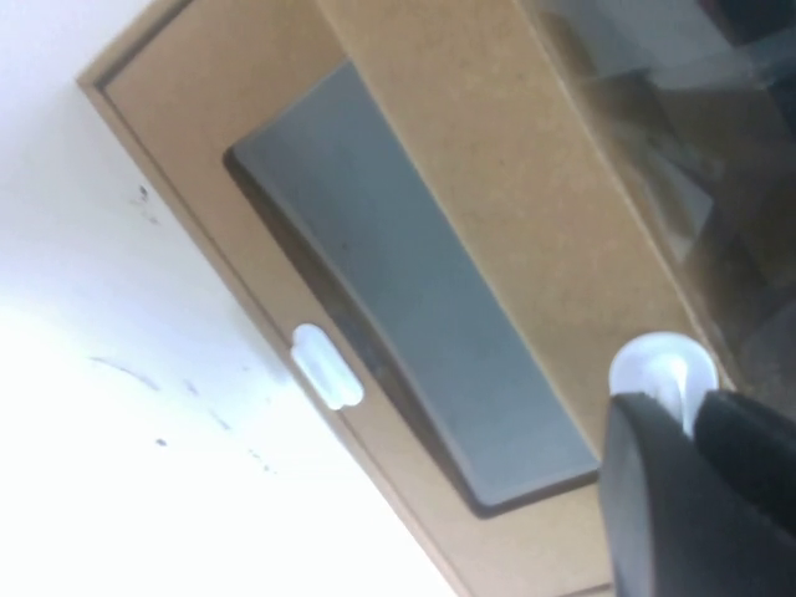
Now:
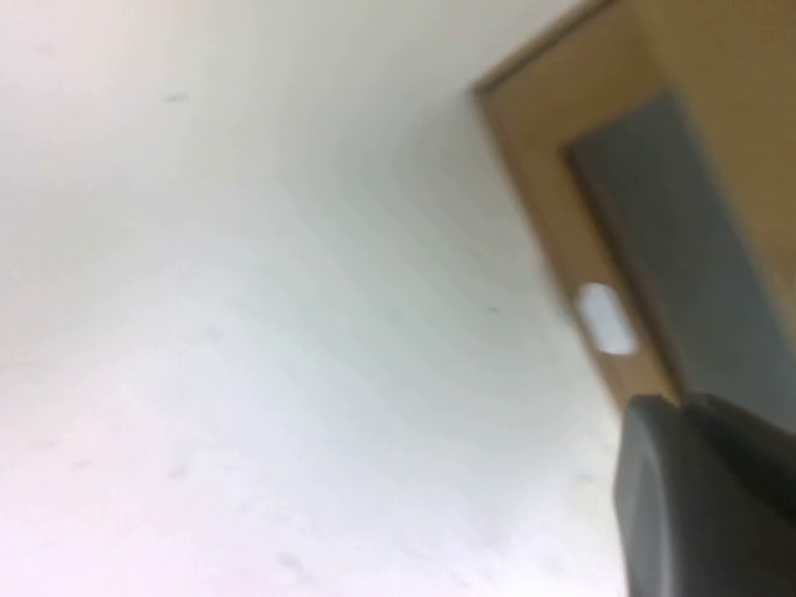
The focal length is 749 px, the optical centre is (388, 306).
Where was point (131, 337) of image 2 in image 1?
out of view
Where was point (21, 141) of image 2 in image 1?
out of view
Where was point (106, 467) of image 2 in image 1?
out of view
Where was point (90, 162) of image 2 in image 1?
out of view
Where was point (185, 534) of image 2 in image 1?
out of view
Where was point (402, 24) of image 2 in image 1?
out of view
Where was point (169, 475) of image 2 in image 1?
out of view
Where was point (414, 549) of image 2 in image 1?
out of view
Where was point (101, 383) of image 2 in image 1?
out of view
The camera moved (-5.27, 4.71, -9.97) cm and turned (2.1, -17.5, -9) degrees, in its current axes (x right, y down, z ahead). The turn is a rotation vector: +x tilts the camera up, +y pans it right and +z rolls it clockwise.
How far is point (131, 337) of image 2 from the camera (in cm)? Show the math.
Match in image 1: out of view, so can't triangulate
Estimated depth ≈ 23.5 cm
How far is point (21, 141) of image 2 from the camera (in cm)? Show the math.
Match in image 1: out of view, so can't triangulate
Estimated depth ≈ 23.4 cm
